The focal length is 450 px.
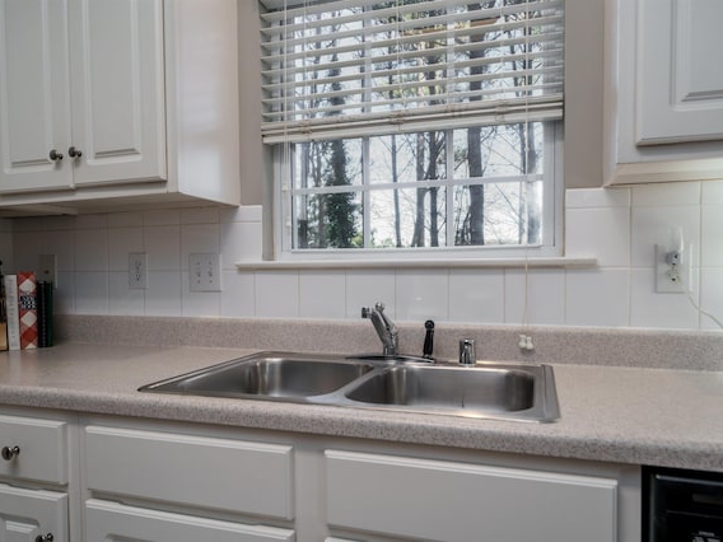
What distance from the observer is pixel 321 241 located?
1.56 metres

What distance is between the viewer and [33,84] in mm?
1324

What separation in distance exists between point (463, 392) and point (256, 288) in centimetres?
74

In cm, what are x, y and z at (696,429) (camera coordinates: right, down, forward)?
(52, 25, 68)

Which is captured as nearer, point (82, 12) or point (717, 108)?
point (717, 108)

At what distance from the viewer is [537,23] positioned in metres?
1.26

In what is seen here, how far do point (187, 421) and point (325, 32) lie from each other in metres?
1.28

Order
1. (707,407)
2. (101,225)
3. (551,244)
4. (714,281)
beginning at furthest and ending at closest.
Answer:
1. (101,225)
2. (551,244)
3. (714,281)
4. (707,407)

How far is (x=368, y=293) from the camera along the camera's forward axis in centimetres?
138

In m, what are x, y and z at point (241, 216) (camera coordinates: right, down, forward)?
(-0.40, -0.18, 1.51)

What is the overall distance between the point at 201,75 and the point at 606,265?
1.25 m

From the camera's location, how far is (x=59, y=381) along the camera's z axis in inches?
42.0

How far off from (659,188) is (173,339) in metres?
1.54

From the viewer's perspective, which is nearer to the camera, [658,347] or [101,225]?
[658,347]

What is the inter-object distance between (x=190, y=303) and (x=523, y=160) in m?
1.18

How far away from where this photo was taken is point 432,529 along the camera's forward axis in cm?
74

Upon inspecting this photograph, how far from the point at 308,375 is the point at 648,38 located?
1135mm

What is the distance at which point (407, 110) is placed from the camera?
1379 mm

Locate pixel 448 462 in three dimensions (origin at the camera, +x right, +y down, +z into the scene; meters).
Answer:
(0.15, 0.32, 0.75)

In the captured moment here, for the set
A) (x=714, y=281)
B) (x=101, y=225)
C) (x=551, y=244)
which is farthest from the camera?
(x=101, y=225)

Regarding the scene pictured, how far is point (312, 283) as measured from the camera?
143 centimetres

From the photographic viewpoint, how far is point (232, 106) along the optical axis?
4.84ft

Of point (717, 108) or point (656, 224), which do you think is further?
point (656, 224)
